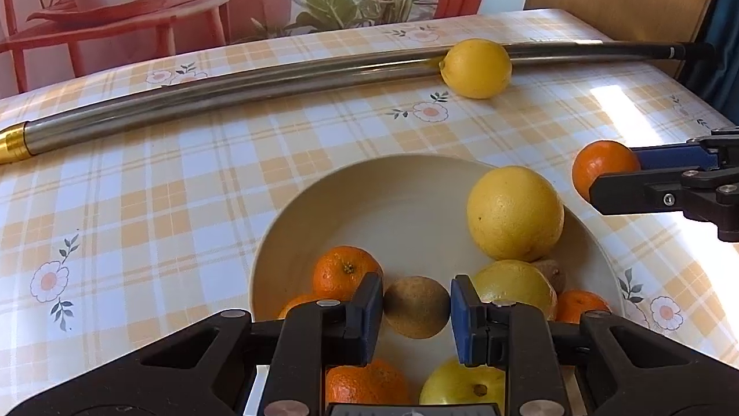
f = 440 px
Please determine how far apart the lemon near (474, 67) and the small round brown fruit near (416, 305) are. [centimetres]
It comes to 26.7 cm.
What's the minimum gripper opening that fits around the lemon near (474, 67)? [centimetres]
I'd put it at 6.2 cm.
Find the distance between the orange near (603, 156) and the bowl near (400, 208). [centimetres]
roughly 12.9 cm
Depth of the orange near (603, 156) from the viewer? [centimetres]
Approximately 19.6 cm.
